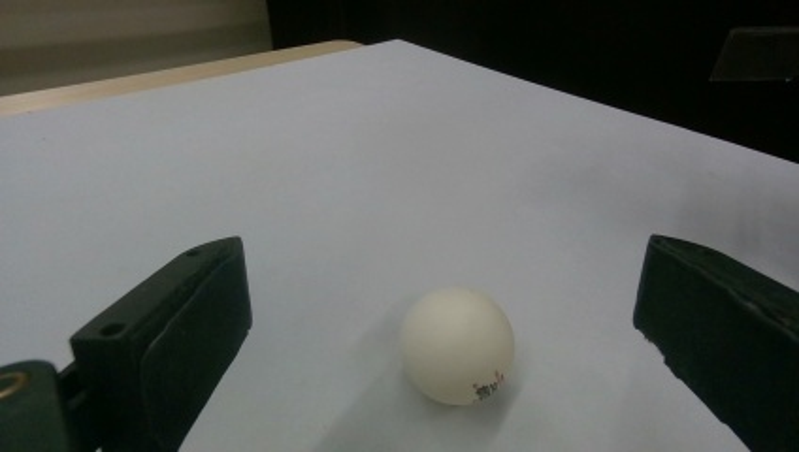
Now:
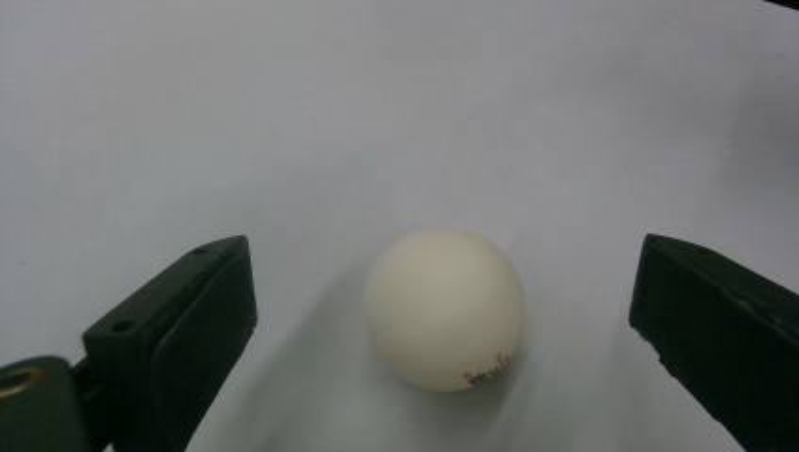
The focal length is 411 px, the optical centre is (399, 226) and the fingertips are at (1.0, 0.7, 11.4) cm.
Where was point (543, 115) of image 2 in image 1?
[527, 213]
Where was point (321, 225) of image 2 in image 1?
[357, 289]
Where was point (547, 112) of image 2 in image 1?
[530, 211]
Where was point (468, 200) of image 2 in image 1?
[470, 275]
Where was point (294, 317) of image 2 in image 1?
[341, 354]
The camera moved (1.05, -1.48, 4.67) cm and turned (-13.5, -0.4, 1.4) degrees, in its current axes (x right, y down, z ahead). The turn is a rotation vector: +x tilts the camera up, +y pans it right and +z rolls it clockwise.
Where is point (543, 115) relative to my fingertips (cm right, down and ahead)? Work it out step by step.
Match in image 1: (527, 213)
Lens distortion: small
Corrected for the turn = (527, 213) rotated by (13.5, 0.4, -1.4) degrees = (533, 110)
Disparity in x = 533 - 543 = -10 px
Pixels from centre = 533 - 399 = 134 px
Depth = (focal length * move right - pixels from centre * move ahead) / disparity = (411 * 1.05 - 134 * 4.67) / (-10) = (431.55 - 625.78) / (-10) = -194.23 / (-10) = 19.4 cm
Right of the camera = (x - centre x) * depth / focal length = (543 - 399) * 19.4 / 411 = 6.8 cm
Down from the camera = (y - centre y) * depth / focal length = (115 - 226) * 19.4 / 411 = -5.2 cm
Offset = (right, down, depth) - fingertips = (6.8, -5.2, 19.4) - (1.0, 0.7, 11.4) = (5.8, -5.9, 8.0) cm
Would closing now pinch that exact spot? no
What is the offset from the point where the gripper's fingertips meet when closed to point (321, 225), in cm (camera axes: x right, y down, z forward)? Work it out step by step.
Match in image 1: (357, 289)
Lens distortion: small
Corrected for the turn = (357, 289) rotated by (13.5, 0.4, -1.4) degrees = (361, 193)
Disparity in x = 361 - 321 = 40 px
Pixels from centre = 361 - 399 = -38 px
Depth = (focal length * move right - pixels from centre * move ahead) / disparity = (411 * 1.05 - (-38) * 4.67) / 40 = (431.55 - (-177.46)) / 40 = 609.01 / 40 = 15.2 cm
Right of the camera = (x - centre x) * depth / focal length = (321 - 399) * 15.2 / 411 = -2.9 cm
Down from the camera = (y - centre y) * depth / focal length = (225 - 226) * 15.2 / 411 = 0.0 cm
Offset = (right, down, depth) - fingertips = (-2.9, 0.0, 15.2) - (1.0, 0.7, 11.4) = (-3.9, -0.7, 3.8) cm
Would closing now pinch that exact spot? no
